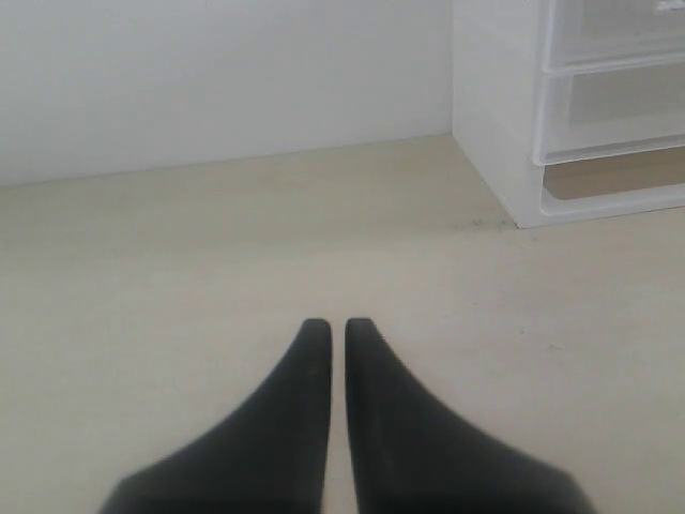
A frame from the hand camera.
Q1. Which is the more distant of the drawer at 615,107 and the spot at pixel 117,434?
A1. the drawer at 615,107

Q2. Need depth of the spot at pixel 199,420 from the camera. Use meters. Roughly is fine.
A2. about 0.33 meters

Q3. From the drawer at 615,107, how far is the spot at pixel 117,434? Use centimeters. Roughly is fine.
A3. about 43 centimeters

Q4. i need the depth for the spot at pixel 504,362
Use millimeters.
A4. about 339 millimeters

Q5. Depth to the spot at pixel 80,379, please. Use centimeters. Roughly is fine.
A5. about 37 centimeters

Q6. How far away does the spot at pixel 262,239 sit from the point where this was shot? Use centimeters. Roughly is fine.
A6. about 50 centimeters

